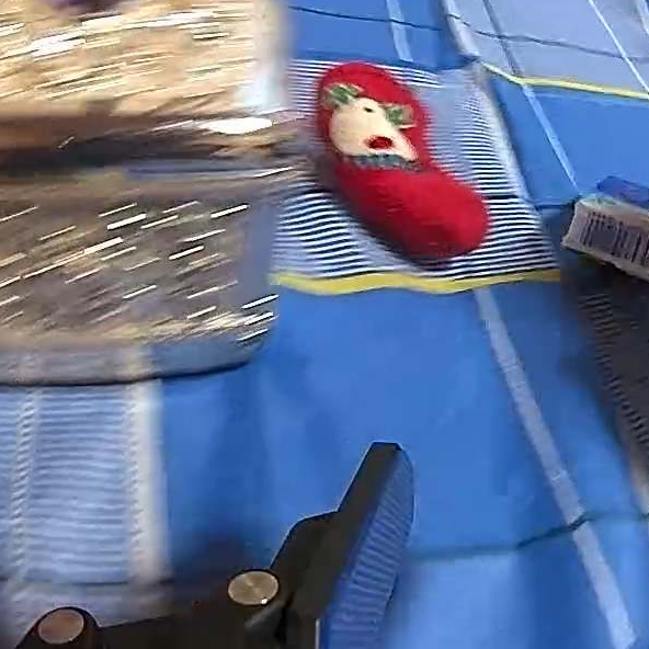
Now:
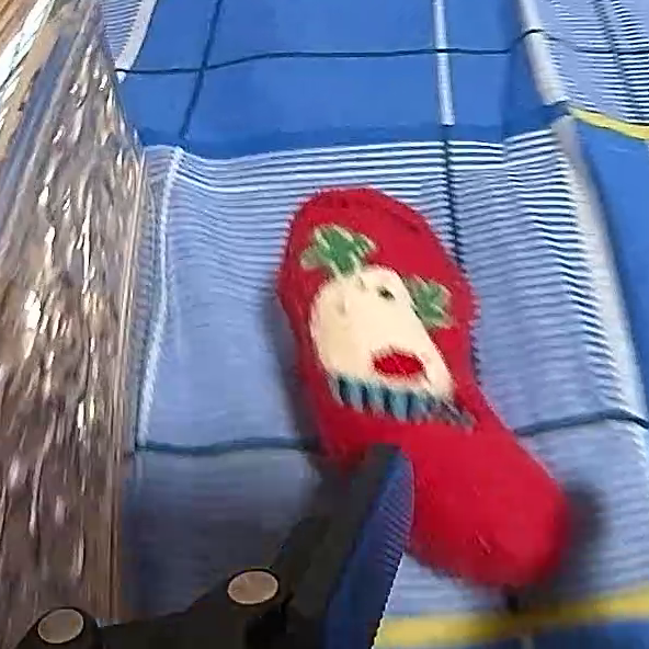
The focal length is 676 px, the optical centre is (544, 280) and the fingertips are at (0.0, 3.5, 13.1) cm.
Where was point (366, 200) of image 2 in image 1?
[355, 68]
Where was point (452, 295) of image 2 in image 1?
[413, 110]
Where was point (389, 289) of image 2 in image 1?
[371, 108]
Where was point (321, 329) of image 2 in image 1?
[334, 132]
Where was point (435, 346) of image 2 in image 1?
[403, 136]
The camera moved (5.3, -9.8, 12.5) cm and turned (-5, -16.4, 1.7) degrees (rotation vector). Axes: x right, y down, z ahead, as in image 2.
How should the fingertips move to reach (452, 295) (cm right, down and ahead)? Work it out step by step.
In image 1: (413, 110)
Lens distortion: small
Corrected for the turn = (413, 110) rotated by (5, 16.4, -1.7) degrees = (602, 50)
Shift in y = 50 - 295 = -245 px
Pixels from centre = 50 - 280 = -230 px
Depth = (focal length * move down - pixels from centre * move ahead) / shift = (676 * (-9.8) - (-230) * 12.5) / (-245) = (-6624.8 - (-2875)) / (-245) = -3749.8 / (-245) = 15.3 cm
Right of the camera = (x - centre x) * depth / focal length = (452 - 544) * 15.3 / 676 = -2.1 cm
Down from the camera = (y - centre y) * depth / focal length = (295 - 280) * 15.3 / 676 = 0.3 cm
From the fingertips = (right, down, depth) - fingertips = (-2.1, 0.3, 15.3) - (0.0, 3.5, 13.1) = (-2.1, -3.2, 2.2) cm
If I closed now, would that point be between the fingertips? no
